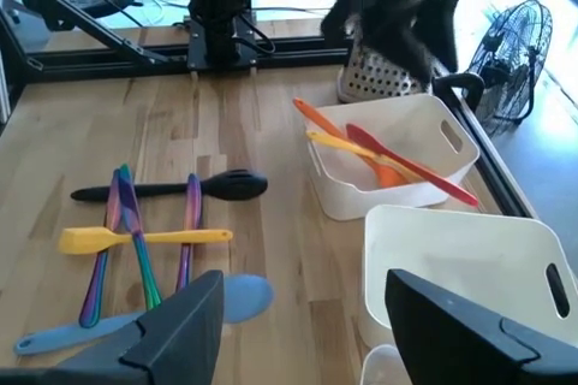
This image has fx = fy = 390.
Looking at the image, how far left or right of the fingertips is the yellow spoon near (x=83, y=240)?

Left: 9.3 in

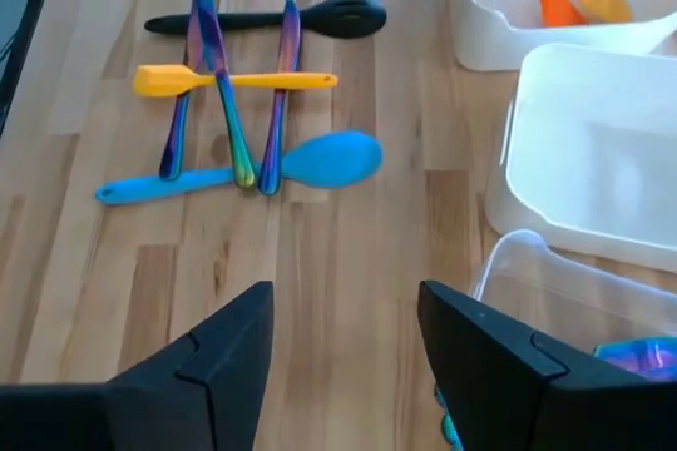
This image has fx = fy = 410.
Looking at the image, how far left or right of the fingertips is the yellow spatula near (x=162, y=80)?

Left: 6.4 in

